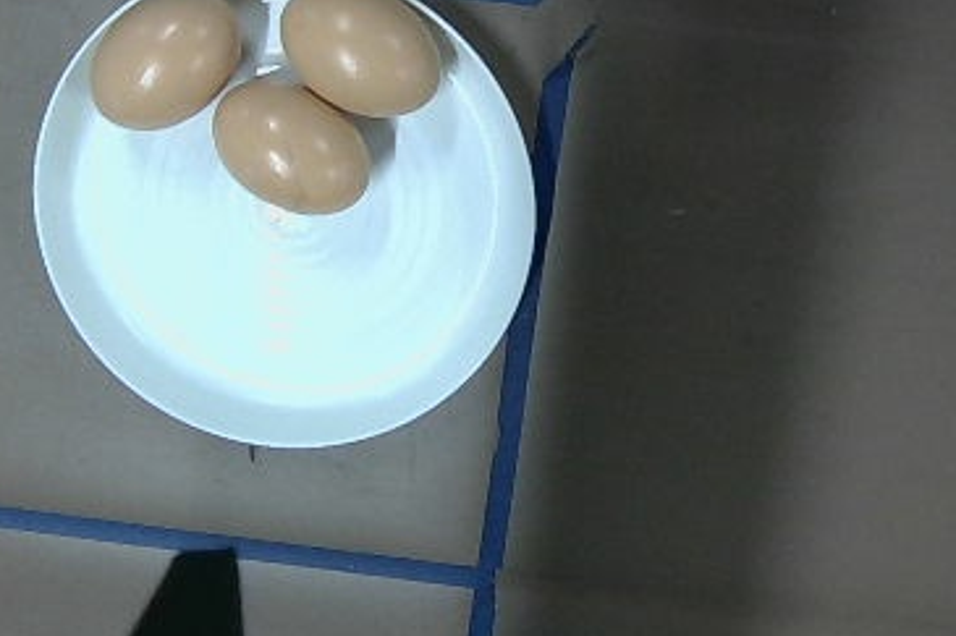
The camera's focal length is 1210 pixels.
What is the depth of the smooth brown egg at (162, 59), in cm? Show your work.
True size ≈ 5.4 cm
Edge pixels: (95, 93), (237, 22)
Size in the image = sqrt((237 - 95)^2 + (93 - 22)^2) = 159 px
Depth = focal length * true size / size in the image = 1210 * 5.4 / 159 = 41.1 cm
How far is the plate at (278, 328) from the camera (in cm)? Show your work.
True size ≈ 18.3 cm
Edge pixels: (35, 201), (533, 201)
Size in the image = 533 - 35 = 498 px
Depth = focal length * true size / size in the image = 1210 * 18.3 / 498 = 44.5 cm
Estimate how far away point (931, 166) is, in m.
0.439
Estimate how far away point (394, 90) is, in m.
0.406
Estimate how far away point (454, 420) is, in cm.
47.4
